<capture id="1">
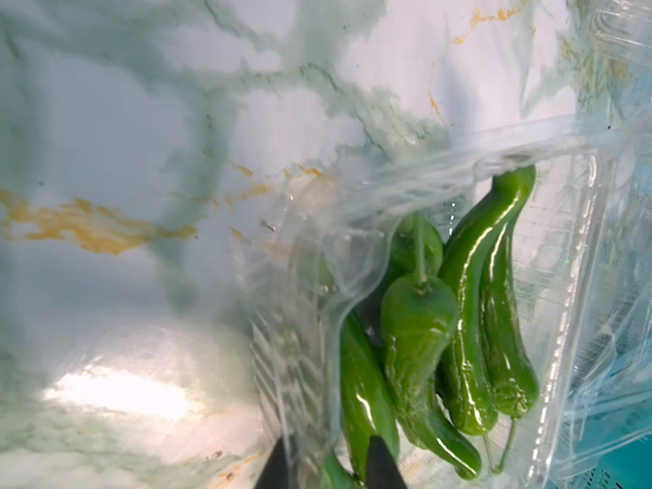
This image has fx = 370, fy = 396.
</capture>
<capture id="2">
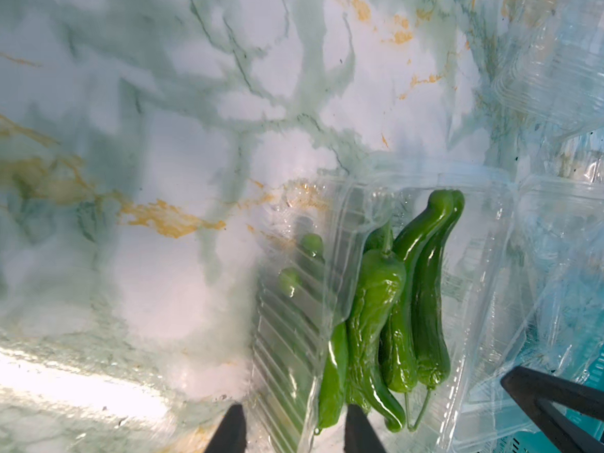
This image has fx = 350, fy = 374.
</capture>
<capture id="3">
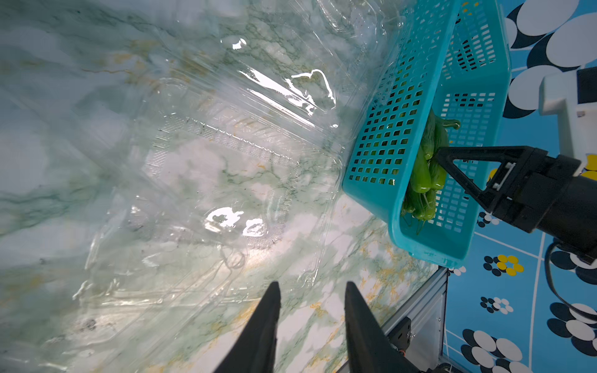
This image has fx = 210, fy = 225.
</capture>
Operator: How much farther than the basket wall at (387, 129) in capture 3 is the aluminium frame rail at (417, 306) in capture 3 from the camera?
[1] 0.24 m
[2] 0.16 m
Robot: [1] 0.24 m
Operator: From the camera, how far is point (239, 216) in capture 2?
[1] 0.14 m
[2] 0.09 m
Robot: [1] 0.14 m
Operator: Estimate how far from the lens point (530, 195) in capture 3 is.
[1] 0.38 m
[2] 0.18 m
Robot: [2] 0.18 m
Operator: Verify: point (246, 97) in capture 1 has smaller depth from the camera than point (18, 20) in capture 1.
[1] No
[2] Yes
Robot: [1] No
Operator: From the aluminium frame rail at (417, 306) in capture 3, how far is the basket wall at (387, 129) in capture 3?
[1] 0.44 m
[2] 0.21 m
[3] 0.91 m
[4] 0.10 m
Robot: [1] 0.44 m
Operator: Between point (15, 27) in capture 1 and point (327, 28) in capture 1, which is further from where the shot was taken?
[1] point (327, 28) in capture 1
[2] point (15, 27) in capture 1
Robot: [1] point (327, 28) in capture 1
